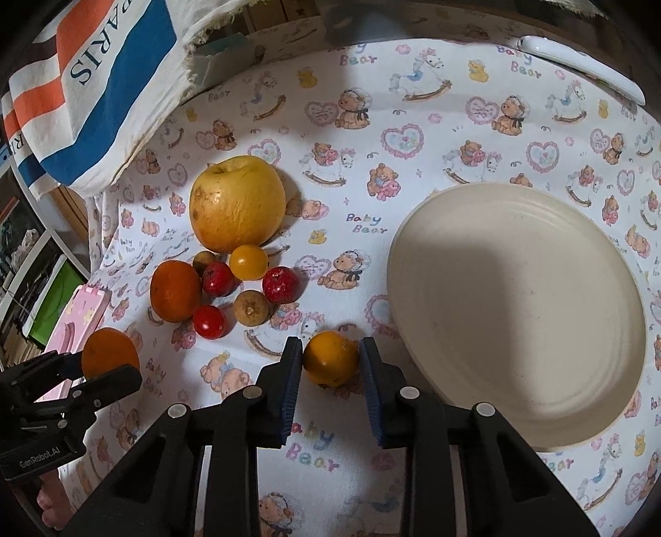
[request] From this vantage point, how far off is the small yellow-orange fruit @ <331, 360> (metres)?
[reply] 0.110 metres
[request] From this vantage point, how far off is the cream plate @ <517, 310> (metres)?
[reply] 0.122 metres
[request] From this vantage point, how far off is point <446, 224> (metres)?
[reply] 0.167 metres
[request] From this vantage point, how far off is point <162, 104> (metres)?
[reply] 0.131 metres
